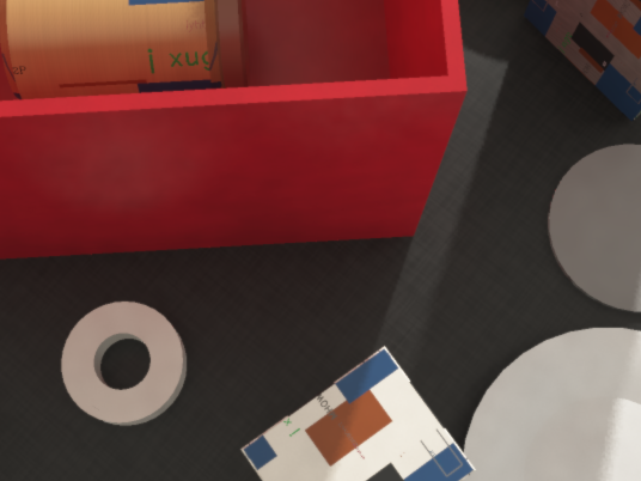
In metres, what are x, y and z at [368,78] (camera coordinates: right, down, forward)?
(0.030, -0.100, 0.641)

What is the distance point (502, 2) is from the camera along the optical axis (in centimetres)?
65.7

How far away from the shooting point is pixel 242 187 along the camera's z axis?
507mm

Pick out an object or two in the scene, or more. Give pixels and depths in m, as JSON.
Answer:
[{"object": "plate", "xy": [618, 476], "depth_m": 0.580}, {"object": "coaster", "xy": [635, 229], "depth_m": 0.616}, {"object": "box", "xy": [358, 461], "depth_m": 0.458}]

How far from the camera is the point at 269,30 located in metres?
0.648

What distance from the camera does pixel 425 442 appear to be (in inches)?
18.12

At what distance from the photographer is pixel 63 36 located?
56.2 cm

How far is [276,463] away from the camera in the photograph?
0.457 meters

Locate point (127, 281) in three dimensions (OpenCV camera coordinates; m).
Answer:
(-0.114, 0.024, 0.610)

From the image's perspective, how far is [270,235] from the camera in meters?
0.597

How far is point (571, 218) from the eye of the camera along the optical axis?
2.027 ft
